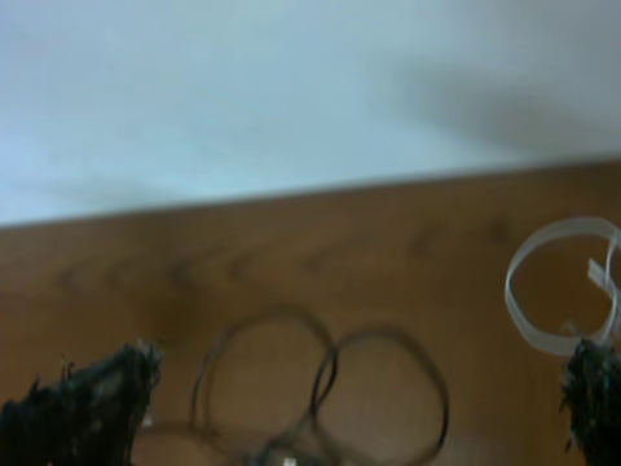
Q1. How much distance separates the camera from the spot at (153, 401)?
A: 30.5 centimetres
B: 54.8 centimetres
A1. B

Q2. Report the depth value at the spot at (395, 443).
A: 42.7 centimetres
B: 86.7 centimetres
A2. A

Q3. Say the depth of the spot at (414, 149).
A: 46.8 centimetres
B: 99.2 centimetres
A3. A

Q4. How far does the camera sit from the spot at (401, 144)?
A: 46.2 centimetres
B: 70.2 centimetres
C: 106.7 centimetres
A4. A

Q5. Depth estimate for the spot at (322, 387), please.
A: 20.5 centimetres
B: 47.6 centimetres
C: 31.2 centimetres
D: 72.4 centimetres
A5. B

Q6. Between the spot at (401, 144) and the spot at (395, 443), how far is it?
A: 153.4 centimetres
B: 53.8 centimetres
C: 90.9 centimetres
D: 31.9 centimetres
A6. D

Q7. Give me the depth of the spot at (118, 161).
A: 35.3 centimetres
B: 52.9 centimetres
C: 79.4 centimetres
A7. B

